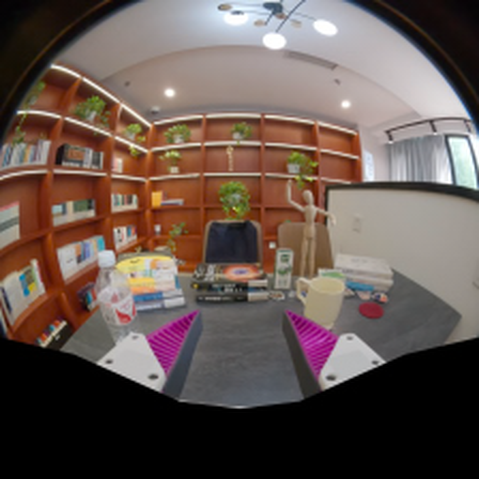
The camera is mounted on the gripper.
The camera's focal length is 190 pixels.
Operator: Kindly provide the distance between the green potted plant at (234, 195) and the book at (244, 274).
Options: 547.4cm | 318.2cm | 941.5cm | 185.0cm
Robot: 185.0cm
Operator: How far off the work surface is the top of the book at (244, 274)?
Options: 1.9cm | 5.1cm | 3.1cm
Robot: 5.1cm
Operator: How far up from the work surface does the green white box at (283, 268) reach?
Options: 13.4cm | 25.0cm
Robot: 13.4cm
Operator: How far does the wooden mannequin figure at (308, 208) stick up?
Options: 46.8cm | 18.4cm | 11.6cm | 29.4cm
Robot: 29.4cm
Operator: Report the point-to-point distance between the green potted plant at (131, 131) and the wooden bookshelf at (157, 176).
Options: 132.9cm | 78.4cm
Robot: 78.4cm
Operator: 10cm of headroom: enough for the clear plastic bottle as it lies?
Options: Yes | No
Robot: No
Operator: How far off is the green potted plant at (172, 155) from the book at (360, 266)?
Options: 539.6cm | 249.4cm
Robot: 249.4cm
